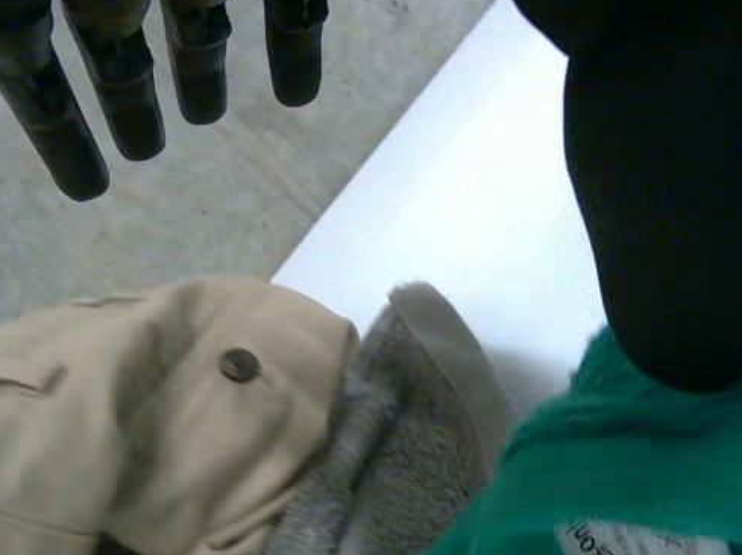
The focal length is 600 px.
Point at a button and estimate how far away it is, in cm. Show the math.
Position in the image: (238, 363)
Opposite edges: (220, 366), (260, 366)
Size in the image = 260 - 220 = 40 px
Real size ≈ 1.6 cm
Distance from the camera = focal length * real size / size in the image = 600 * 1.6 / 40 = 24.0 cm
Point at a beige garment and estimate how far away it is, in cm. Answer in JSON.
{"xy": [144, 429], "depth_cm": 19.6}
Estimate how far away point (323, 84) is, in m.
0.578
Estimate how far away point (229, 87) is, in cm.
54.4
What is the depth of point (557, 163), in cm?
29.5
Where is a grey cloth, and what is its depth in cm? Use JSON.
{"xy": [424, 416], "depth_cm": 22.2}
